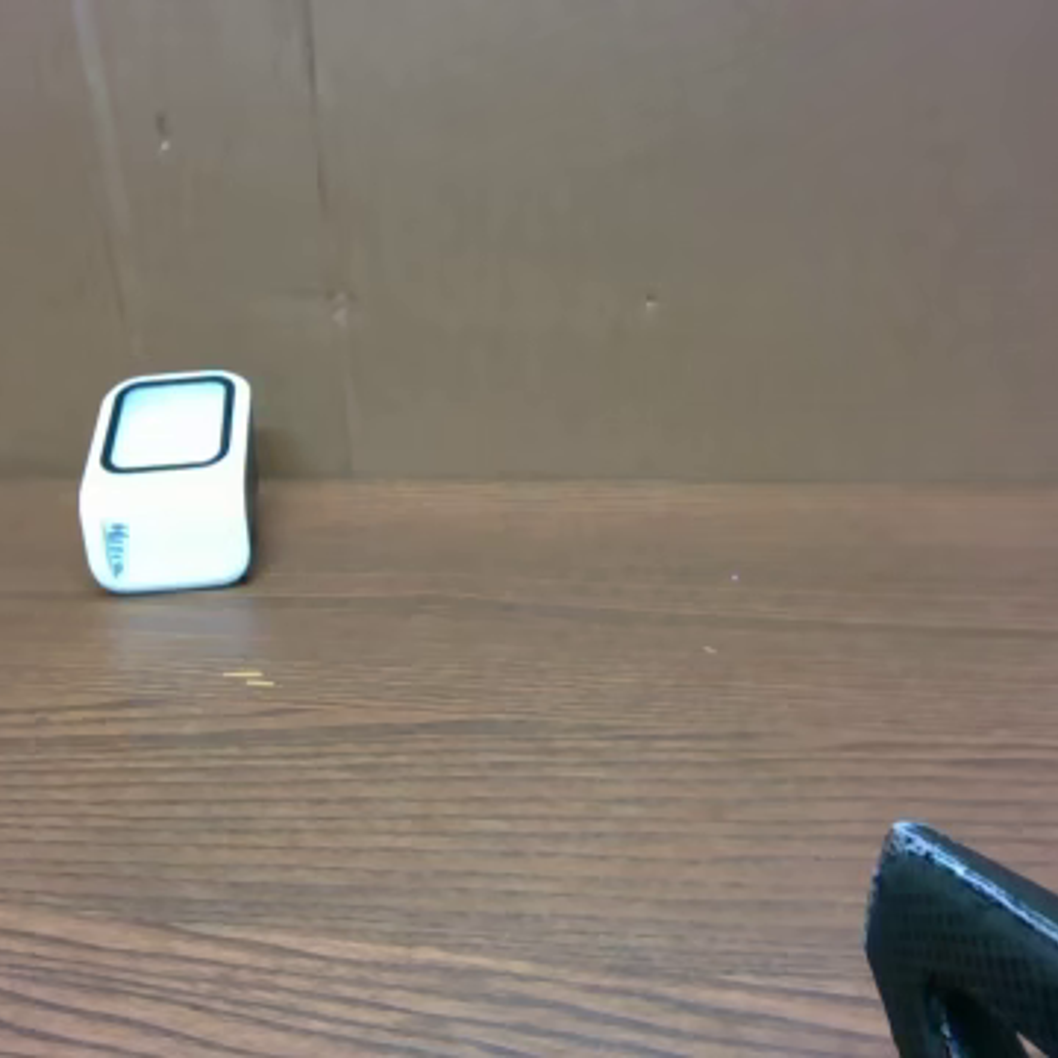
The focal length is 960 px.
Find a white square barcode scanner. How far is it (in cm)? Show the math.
Pixel: (166, 495)
Edge pixels: (83, 481), (254, 481)
Span in the image = 254 - 83 = 171 px
Real span: about 9.3 cm
Depth = focal length * real span / span in the image = 960 * 9.3 / 171 = 52.2 cm
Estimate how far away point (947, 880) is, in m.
0.081
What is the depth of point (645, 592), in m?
0.499
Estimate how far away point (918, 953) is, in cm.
8.6
